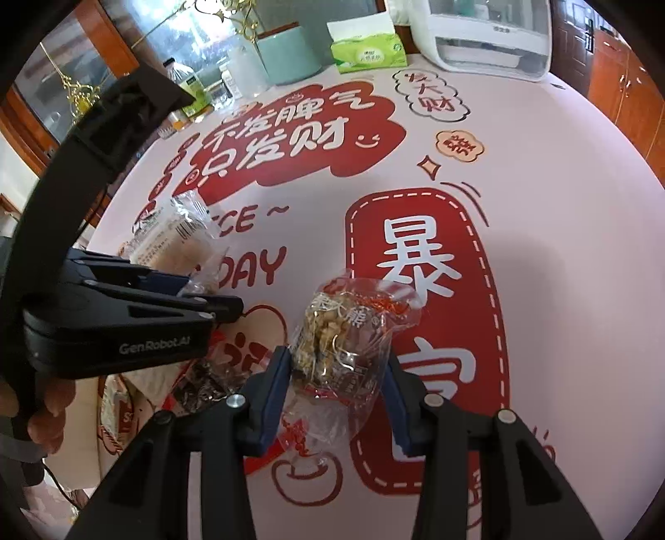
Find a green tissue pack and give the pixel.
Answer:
[369,50]

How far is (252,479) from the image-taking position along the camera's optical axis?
0.122m

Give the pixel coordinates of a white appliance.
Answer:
(486, 33)

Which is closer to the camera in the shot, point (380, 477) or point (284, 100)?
point (380, 477)

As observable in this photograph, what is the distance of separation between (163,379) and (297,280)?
12.8cm

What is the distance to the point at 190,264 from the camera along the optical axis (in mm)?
202

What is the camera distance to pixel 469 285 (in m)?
0.142

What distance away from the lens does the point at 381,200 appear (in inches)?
7.39

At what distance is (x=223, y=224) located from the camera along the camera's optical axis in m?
0.227

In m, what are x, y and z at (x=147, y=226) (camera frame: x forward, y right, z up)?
(0.200, -0.186, 0.060)

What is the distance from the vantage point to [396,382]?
0.089 metres

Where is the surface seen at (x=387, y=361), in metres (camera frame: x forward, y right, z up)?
(0.104, 0.023, -0.032)

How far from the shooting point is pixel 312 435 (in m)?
0.128

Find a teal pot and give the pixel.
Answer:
(290,54)

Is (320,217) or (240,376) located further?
(320,217)

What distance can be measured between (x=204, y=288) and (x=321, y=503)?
0.549 ft

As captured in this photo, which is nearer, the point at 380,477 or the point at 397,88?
the point at 380,477

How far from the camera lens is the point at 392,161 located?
0.205 meters

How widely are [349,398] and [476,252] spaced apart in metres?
0.122

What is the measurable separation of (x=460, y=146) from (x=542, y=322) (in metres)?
0.175
